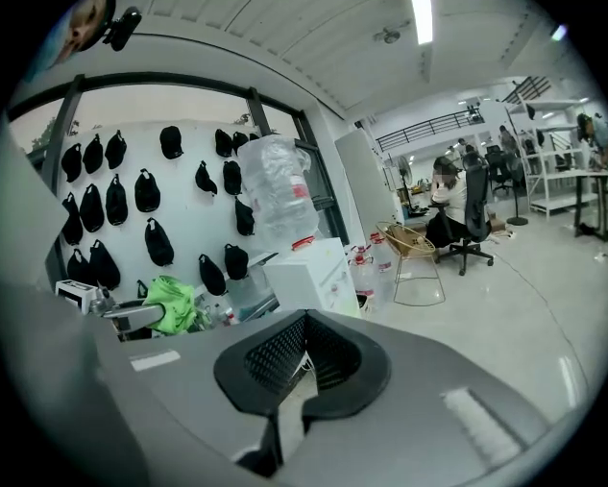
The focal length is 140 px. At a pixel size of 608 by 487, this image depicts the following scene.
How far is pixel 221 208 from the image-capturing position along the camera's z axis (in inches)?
36.71

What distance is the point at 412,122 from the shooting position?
3.014 m

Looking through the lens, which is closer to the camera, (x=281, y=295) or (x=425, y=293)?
(x=281, y=295)

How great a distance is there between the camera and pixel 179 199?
723 millimetres

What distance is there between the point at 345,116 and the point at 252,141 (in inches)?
129.33

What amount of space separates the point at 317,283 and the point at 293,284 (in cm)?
10.9

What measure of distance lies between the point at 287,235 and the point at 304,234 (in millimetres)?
74

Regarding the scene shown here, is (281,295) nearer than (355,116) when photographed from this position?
Yes

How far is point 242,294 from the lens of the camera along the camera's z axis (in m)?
1.046

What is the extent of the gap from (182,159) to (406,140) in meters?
5.583

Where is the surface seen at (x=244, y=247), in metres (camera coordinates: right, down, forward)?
(-0.444, 0.030, 1.041)

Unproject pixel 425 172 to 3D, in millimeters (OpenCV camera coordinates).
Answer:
(4102, -2380, 3685)

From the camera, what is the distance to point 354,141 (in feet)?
5.205

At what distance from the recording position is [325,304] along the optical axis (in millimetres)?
533

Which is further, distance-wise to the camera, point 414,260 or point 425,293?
point 414,260

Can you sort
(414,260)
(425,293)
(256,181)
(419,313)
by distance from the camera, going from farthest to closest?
(414,260)
(425,293)
(419,313)
(256,181)

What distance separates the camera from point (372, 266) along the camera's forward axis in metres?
1.160

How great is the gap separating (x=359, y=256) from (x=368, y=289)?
0.294 m

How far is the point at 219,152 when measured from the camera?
0.922 metres

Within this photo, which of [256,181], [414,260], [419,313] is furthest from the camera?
[414,260]

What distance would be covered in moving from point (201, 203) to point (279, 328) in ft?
3.444

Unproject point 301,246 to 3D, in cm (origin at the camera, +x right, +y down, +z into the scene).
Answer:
(-1.2, 1.2, 60.7)

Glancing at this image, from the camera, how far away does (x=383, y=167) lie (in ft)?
6.813
